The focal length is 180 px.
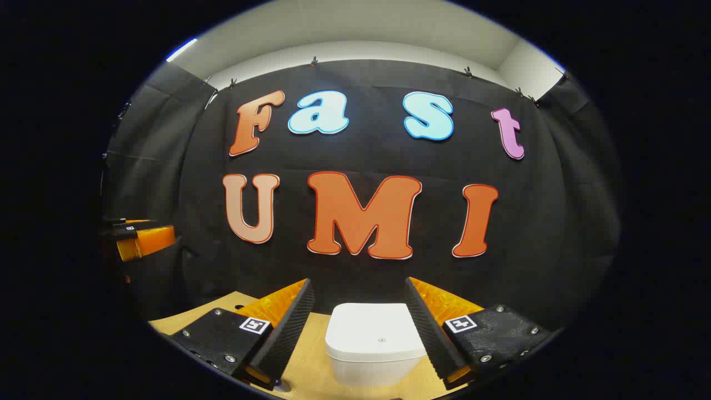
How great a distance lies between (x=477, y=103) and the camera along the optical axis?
481mm

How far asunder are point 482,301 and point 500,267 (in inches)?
7.33

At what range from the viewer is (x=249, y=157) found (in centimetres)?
57.1

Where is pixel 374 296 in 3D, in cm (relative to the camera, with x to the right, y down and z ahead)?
(6.3, 36.7, 54.6)

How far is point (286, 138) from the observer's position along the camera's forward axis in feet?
1.813

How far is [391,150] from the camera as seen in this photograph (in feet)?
1.698

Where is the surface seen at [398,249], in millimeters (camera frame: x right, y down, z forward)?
(129, 156, 521)

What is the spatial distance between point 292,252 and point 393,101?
2.289 ft

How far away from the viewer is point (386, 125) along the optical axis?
1.700 ft

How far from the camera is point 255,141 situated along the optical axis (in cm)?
56.8

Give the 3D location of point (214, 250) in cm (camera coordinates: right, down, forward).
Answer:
(-64.7, 23.5, 58.5)

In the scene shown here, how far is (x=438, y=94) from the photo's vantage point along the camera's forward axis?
500mm

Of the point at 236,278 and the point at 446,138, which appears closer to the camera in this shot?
the point at 446,138

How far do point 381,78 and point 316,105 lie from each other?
0.282m

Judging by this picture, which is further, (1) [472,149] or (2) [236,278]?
(2) [236,278]

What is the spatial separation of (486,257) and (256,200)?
34.14 inches

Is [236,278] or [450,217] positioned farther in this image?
[236,278]

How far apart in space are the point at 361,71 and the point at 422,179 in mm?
556

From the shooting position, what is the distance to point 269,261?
585 millimetres

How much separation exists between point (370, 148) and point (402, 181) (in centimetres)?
15.4

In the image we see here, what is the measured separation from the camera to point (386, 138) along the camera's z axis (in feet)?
1.701
